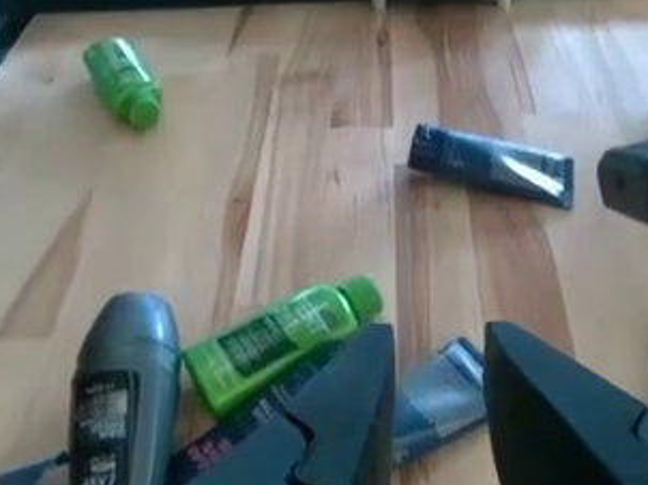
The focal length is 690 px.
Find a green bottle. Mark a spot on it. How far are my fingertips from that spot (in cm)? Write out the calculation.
Where the fingertips would meet: pixel (450, 343), depth ≈ 10.9 cm
Green bottle: pixel (237, 363), depth ≈ 31.7 cm
Ahead = object depth - fingertip depth = 31.7 - 10.9 = 20.8 cm
Right of the fingertips ≈ -7.7 cm
Down from the fingertips ≈ 4.5 cm
Straight-line distance = √(ahead² + right² + down²) = √(20.8² + (-7.7)² + 4.5²) = 22.6 cm
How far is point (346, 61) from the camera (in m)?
0.53
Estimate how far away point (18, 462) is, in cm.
31.0
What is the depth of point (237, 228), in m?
0.41
